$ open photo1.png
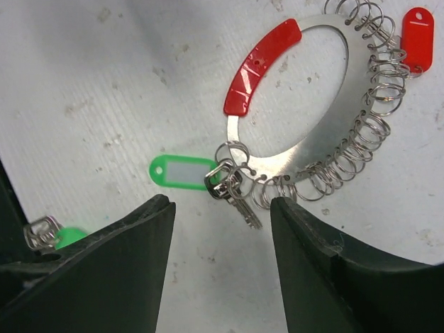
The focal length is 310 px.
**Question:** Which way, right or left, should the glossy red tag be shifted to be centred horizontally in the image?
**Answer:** left

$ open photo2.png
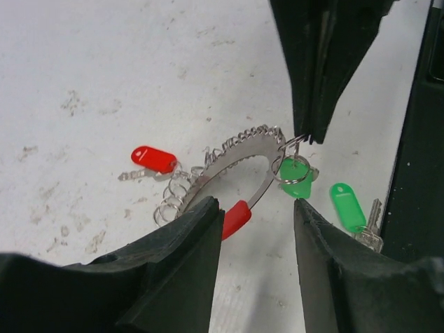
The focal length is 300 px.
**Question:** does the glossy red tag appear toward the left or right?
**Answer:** left

